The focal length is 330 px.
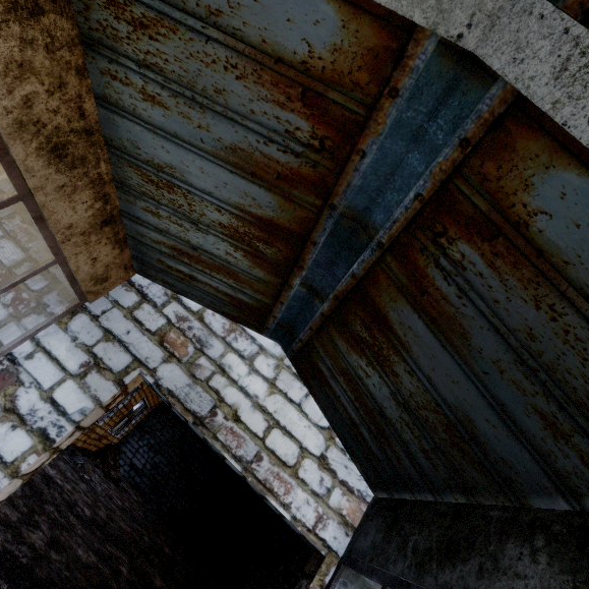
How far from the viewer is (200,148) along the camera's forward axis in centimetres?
202

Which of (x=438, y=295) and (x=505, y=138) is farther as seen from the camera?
(x=438, y=295)

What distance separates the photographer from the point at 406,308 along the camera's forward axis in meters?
1.99

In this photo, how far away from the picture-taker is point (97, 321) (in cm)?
326

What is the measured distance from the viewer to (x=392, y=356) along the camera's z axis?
2.25m

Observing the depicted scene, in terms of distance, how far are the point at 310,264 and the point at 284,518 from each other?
2.40m

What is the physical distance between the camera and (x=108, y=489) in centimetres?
1135

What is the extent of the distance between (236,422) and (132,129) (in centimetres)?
262

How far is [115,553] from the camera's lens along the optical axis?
676 centimetres

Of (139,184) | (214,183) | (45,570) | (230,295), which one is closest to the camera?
(214,183)

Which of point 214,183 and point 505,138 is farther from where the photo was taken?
point 214,183

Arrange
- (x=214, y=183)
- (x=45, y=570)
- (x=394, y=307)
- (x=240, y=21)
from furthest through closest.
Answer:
(x=45, y=570) > (x=214, y=183) > (x=394, y=307) > (x=240, y=21)

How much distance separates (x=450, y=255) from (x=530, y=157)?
0.52 m

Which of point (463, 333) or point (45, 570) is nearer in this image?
point (463, 333)

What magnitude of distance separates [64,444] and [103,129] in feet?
8.75

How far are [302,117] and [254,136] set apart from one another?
0.31 m

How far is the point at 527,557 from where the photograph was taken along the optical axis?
5.22ft

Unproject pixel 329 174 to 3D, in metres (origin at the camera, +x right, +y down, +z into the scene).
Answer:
(0.19, -0.67, 1.86)

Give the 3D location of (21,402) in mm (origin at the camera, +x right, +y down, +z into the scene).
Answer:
(-2391, 945, 2738)

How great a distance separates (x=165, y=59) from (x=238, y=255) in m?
1.38

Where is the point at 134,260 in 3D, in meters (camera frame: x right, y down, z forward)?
(-1.71, -0.36, 3.43)

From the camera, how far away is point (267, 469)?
3050 millimetres

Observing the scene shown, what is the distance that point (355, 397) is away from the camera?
111 inches
